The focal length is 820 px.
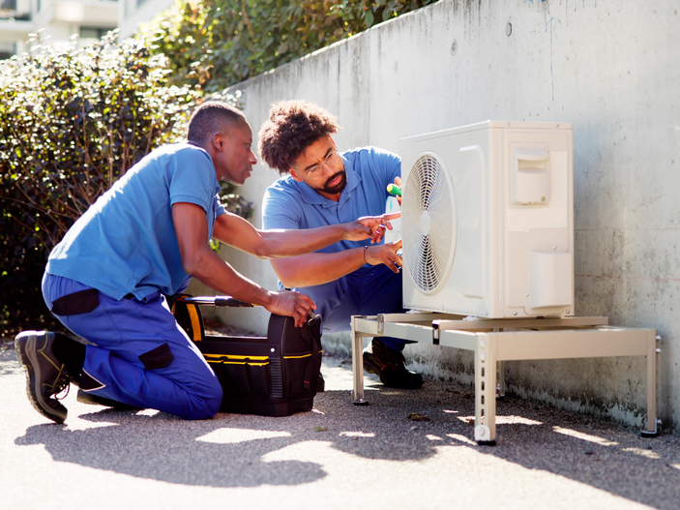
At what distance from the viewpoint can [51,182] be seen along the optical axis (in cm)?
617

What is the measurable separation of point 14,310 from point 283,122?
148 inches

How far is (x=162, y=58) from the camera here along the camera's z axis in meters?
6.89

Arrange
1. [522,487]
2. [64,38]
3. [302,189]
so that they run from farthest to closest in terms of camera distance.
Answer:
1. [64,38]
2. [302,189]
3. [522,487]

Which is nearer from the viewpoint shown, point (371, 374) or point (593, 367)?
point (593, 367)

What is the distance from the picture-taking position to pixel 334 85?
5.84 m

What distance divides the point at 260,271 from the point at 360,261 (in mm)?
2934

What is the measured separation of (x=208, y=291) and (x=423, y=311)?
4.72 metres

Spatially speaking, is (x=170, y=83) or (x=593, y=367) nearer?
(x=593, y=367)

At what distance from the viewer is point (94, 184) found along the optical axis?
20.4 ft

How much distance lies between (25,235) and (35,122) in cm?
87

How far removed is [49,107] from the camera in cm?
622

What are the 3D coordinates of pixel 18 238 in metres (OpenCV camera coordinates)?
(-2.51, -0.13, 6.48)

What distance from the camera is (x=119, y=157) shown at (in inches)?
247

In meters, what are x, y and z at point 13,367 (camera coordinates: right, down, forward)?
(-1.95, 0.67, 4.94)

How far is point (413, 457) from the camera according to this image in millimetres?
2684

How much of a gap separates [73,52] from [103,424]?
14.1ft

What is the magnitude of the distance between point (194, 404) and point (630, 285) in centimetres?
176

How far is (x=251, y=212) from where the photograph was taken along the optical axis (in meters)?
6.96

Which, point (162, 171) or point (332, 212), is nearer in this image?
point (162, 171)

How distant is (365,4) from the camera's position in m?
5.99

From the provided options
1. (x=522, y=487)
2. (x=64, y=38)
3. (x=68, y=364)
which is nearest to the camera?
(x=522, y=487)

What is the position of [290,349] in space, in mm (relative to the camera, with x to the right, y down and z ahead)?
(-202, 389, 3378)
